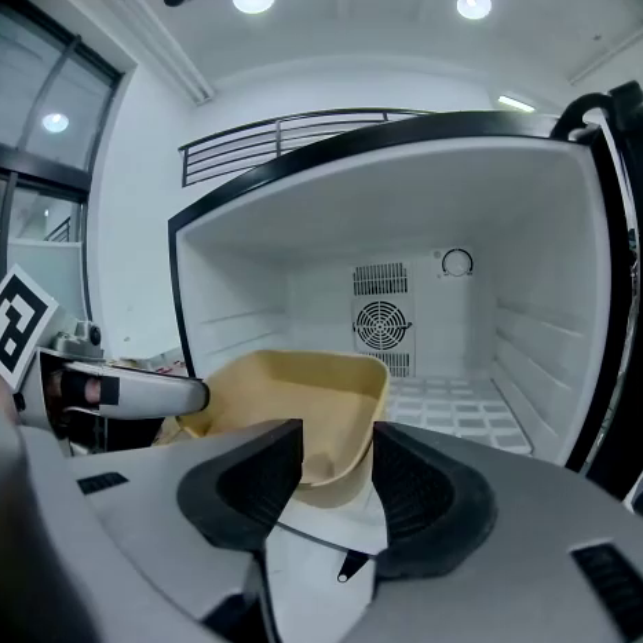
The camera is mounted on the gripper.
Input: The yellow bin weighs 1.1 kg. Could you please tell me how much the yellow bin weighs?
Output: The yellow bin weighs 1.1 kg.
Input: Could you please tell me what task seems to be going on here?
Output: Moving a yellow bin at a small fridge
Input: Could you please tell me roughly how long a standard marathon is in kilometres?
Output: About 42 kilometres
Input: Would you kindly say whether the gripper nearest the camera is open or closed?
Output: Open
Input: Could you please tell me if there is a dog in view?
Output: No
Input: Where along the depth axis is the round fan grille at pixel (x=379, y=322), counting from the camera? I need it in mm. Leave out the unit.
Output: 330
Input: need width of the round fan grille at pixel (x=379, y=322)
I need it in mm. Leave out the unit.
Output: 83
